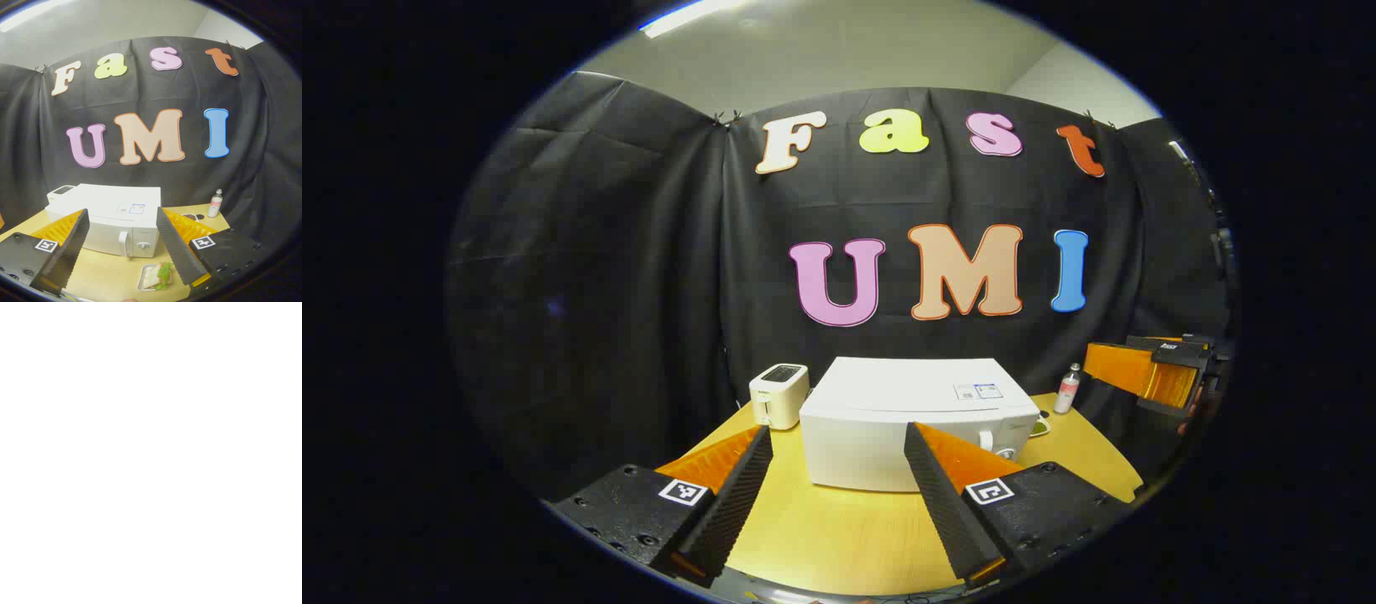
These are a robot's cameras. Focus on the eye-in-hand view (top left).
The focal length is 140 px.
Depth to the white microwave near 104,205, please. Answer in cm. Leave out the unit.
41.6
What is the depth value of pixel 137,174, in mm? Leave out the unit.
750
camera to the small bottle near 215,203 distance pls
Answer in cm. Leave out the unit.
59.4
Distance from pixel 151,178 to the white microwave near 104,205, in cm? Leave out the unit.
37.3
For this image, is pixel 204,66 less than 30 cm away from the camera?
no
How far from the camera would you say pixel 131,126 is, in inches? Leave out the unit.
27.4
